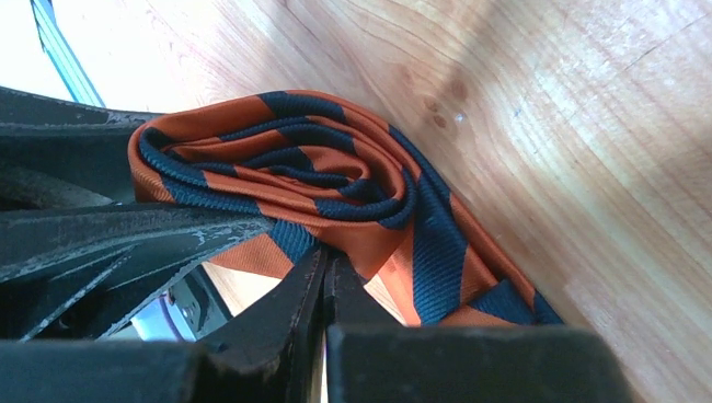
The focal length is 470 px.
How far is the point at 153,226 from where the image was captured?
118 mm

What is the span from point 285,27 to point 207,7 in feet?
0.204

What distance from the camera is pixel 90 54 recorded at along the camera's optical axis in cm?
40.4

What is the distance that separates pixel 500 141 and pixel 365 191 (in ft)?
0.126

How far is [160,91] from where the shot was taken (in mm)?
298

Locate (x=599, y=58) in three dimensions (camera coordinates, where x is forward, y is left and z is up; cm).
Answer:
(9.3, -4.8, 2.8)

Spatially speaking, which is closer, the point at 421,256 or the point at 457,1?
the point at 457,1

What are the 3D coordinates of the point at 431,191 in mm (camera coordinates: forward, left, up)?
(134, -21, 3)

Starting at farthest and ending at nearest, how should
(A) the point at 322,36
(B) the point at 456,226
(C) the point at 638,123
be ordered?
(A) the point at 322,36, (B) the point at 456,226, (C) the point at 638,123

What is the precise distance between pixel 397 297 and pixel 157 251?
0.086 m

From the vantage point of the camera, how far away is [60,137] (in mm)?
120

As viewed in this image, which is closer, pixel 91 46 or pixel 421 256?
pixel 421 256

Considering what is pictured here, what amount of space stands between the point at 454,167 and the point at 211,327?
32.7 centimetres

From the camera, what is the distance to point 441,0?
0.115m

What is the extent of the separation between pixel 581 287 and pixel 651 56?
0.182 feet

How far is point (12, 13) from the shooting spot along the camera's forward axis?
1.670 ft

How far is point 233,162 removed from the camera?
0.131 m

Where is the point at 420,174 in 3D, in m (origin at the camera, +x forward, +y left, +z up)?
(0.136, -0.018, 0.008)

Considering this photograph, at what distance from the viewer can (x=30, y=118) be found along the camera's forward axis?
117 millimetres

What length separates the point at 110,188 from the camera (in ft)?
0.476

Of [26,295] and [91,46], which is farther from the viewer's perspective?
[91,46]

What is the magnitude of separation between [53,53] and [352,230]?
0.552 meters

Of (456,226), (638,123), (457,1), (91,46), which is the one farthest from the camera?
(91,46)
